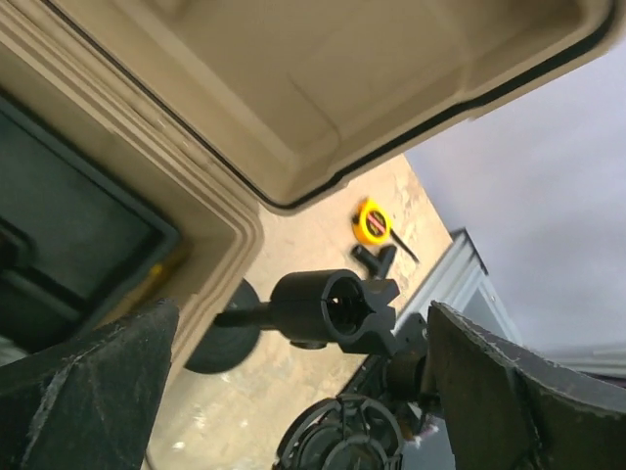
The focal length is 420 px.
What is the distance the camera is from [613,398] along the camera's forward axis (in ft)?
0.222

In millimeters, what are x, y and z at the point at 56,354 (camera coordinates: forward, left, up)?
(92, 56, -26)

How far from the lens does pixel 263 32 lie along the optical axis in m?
0.241

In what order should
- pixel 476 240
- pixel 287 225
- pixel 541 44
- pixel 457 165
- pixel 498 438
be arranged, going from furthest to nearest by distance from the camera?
pixel 476 240
pixel 457 165
pixel 287 225
pixel 541 44
pixel 498 438

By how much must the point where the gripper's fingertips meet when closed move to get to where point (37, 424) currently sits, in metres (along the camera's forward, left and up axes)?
(-0.073, 0.045, -0.008)

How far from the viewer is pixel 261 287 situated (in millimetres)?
494

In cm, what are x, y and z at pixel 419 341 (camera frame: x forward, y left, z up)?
(60.8, -15.6, -15.5)

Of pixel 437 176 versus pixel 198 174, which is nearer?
pixel 198 174

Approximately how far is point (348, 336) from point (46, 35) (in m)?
0.249

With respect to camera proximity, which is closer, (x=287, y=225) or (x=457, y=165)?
(x=287, y=225)

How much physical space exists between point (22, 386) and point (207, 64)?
24.5 cm

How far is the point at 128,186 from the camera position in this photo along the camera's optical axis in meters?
0.310

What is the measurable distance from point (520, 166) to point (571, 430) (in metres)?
0.635

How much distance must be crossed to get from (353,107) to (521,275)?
1.965 feet

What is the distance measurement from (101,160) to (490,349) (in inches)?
11.39

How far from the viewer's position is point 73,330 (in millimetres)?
313

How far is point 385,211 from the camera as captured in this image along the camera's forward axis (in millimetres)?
642

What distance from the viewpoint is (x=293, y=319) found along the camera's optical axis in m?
0.251

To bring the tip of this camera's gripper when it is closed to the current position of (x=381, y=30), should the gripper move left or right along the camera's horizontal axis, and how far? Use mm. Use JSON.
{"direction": "right", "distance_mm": 38}

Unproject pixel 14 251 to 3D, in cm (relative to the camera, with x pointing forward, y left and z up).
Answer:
(30.8, 21.6, -1.2)

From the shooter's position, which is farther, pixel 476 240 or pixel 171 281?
pixel 476 240

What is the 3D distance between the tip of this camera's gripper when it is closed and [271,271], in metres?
0.360

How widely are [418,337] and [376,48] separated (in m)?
0.480

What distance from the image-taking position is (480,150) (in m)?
0.643

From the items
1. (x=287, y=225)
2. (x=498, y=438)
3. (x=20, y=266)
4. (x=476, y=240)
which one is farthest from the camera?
(x=476, y=240)

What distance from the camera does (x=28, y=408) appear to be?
0.073 metres

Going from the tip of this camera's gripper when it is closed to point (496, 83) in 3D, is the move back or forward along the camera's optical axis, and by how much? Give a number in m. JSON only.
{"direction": "forward", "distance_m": 0.032}
